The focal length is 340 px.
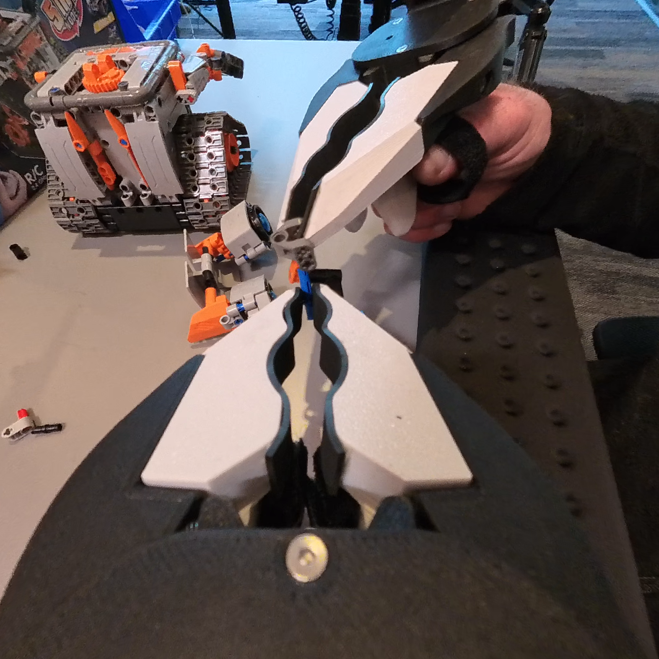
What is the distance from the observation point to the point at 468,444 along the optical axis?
2.85 inches

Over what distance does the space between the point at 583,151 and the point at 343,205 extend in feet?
0.62

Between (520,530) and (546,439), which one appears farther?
(546,439)

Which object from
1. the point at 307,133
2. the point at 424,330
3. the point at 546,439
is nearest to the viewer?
the point at 307,133

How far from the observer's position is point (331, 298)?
121 mm

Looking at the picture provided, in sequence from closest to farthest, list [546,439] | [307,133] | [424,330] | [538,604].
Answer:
[538,604] < [307,133] < [546,439] < [424,330]

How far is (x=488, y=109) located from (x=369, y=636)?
0.20m

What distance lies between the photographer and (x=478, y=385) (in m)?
0.20

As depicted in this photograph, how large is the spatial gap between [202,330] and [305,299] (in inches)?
4.76

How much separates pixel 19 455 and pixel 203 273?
159 millimetres

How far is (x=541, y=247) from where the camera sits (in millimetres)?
262

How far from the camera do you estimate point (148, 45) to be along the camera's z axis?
0.25m

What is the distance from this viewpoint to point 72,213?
0.27 meters

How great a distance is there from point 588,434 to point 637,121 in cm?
20.4

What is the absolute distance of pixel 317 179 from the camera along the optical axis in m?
0.15

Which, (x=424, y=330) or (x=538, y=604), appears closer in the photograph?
(x=538, y=604)

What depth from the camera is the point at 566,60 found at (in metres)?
2.23

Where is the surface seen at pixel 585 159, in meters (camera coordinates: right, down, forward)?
(0.166, -0.111, 0.228)

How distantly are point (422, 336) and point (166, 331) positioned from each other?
0.18 metres

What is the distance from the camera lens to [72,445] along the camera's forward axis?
201 mm

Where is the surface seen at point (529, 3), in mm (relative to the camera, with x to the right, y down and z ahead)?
(261, -429, 452)

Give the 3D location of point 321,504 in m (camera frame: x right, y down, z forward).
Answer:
(-0.004, 0.081, 0.157)
